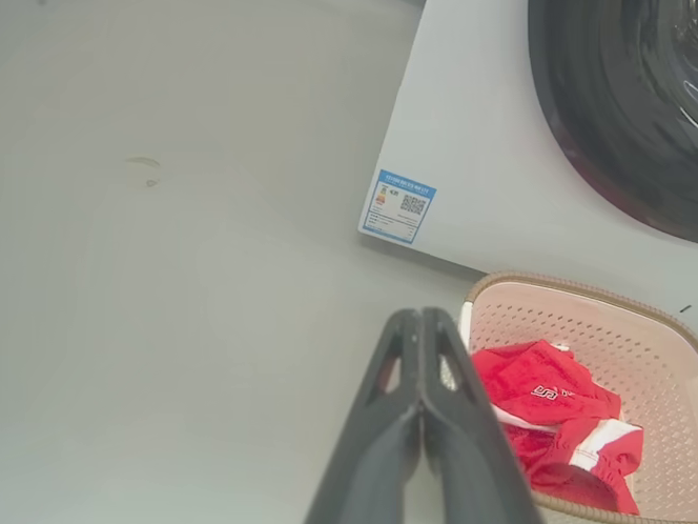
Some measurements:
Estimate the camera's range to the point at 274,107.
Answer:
0.851 metres
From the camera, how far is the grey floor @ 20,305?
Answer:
0.583 metres
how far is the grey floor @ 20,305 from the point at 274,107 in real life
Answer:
0.454 metres
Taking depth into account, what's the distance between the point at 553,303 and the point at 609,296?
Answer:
0.061 metres
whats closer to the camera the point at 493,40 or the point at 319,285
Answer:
the point at 493,40
